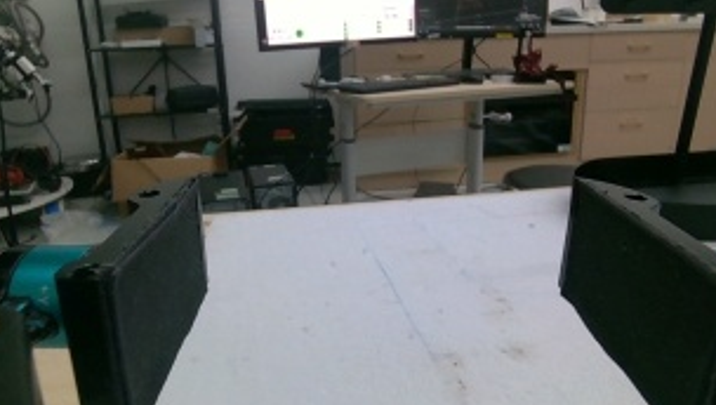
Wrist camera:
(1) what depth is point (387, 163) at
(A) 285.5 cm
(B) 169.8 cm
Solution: A
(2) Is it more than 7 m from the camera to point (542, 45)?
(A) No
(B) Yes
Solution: A
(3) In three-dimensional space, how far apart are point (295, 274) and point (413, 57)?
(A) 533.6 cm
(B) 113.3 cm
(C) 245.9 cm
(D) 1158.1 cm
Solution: C
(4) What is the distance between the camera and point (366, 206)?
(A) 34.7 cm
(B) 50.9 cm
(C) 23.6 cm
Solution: B
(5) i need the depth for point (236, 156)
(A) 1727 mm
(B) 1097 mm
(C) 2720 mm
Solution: C
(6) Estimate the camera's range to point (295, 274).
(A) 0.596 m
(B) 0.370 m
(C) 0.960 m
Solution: B
